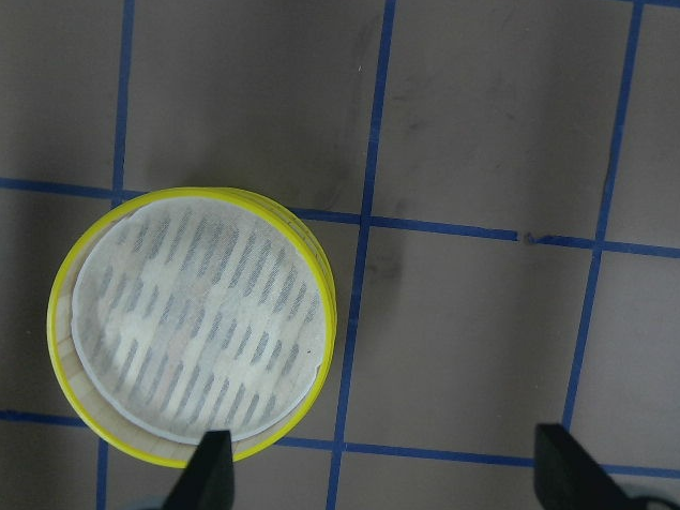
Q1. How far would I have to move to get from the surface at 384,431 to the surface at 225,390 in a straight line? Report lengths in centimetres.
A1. 18.9 centimetres

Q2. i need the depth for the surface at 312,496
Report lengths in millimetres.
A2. 533 millimetres

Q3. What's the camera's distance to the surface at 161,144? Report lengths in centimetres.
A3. 48.0 centimetres

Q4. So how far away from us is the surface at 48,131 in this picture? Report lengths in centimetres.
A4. 47.7 centimetres

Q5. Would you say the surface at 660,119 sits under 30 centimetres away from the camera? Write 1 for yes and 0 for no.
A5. 0

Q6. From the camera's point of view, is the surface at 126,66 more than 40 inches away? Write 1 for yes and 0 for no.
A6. 0

